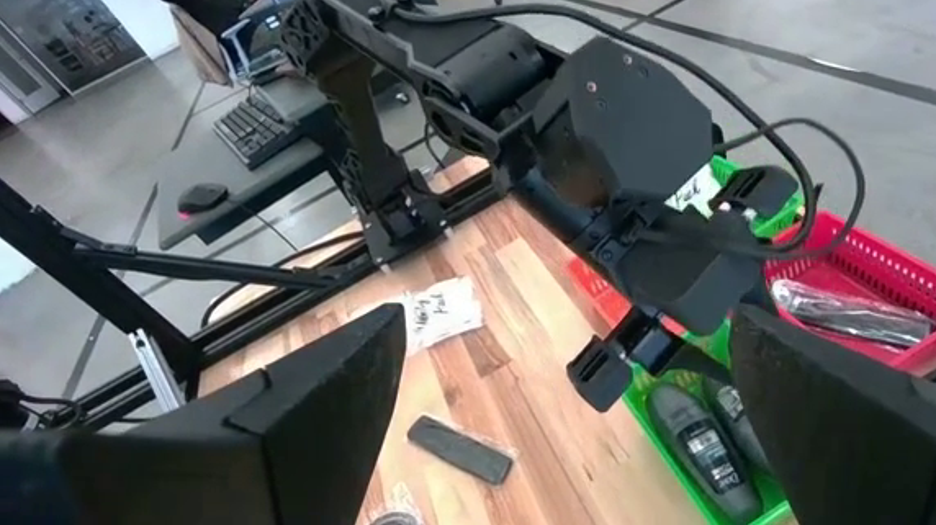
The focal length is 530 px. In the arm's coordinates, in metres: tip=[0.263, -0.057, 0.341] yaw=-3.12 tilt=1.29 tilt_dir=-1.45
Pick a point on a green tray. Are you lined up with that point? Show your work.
Green tray: at (689, 486)
Spot straight below the gripper: below the picture
Offset right in the picture ≈ 0.006 m
Offset up in the picture ≈ 0.121 m
Picture right, in the arm's axes = (cos(yaw), sin(yaw)) = (cos(-3.12), sin(-3.12)) = (-1.000, -0.022)
Picture up, in the arm's axes = (-sin(yaw), cos(yaw)) = (0.022, -1.000)
Move = offset right × picture right + offset up × picture up = 0.006 × (-1.000, -0.022) + 0.121 × (0.022, -1.000) = (-0.003, -0.121) m
New position = tip + move = (0.263, -0.057) + (-0.003, -0.121) = (0.260, -0.178) m
Distance to move = √((-0.003)² + (-0.121)²) = 0.121 m
Lined up (within 0.02 m)? 0.121 ≥ 0.02, so no
